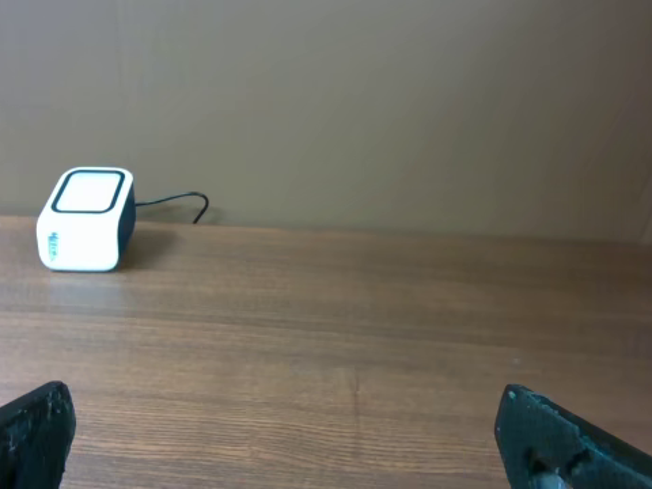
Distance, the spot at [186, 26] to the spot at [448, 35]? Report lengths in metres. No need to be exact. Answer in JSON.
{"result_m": 0.32}
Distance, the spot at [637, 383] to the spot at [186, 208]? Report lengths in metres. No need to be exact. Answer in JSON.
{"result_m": 0.54}
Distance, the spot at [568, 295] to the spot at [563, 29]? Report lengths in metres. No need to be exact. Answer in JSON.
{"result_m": 0.32}
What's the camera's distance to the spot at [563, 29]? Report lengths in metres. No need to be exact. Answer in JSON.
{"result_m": 0.55}
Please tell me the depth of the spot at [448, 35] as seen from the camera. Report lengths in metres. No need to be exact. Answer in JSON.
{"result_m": 0.55}
